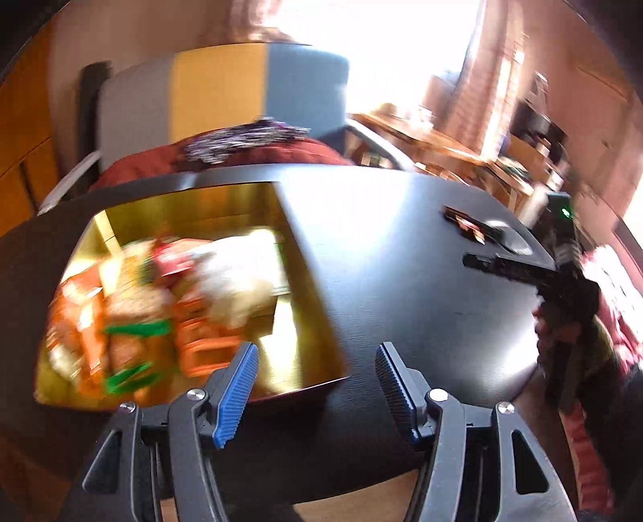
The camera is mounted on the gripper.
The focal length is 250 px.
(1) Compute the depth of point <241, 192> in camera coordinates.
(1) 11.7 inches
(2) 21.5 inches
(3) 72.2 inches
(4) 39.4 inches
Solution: 1
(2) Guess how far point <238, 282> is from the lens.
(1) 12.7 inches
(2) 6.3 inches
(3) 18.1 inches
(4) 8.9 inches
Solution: 2
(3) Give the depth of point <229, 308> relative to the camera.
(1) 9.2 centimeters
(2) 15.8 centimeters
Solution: 2
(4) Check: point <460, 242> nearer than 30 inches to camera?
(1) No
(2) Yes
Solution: 2
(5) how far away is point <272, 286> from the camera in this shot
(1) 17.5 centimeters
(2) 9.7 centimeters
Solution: 1
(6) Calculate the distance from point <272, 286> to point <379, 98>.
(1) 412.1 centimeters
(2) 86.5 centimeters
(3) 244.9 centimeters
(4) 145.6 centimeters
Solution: 4
